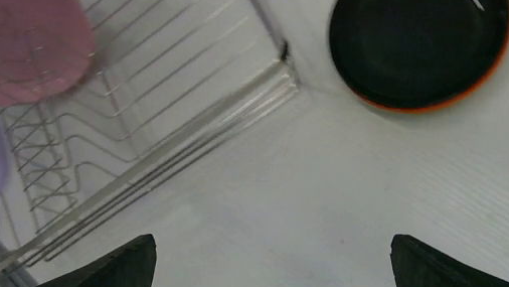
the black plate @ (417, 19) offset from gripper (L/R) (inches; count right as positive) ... 5.1
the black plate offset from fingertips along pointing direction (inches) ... 10.1
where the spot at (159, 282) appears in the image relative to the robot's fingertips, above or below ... below
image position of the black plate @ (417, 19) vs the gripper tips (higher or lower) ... higher
